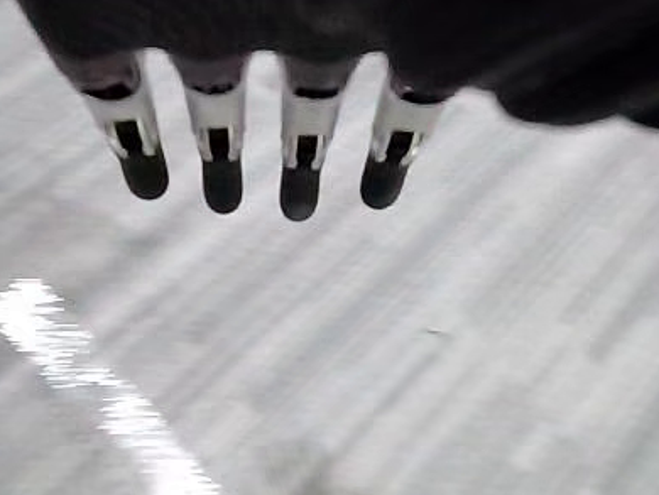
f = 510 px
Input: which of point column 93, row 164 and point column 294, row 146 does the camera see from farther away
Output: point column 93, row 164
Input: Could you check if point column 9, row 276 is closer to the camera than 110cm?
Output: Yes.
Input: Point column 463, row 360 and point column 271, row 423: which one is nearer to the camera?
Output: point column 271, row 423
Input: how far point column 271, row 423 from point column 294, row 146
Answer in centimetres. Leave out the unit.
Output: 47.8
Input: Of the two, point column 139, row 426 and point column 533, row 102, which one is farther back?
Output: point column 139, row 426
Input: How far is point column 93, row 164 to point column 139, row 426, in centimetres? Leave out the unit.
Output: 31.2
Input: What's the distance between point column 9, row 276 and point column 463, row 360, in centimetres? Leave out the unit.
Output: 59.8
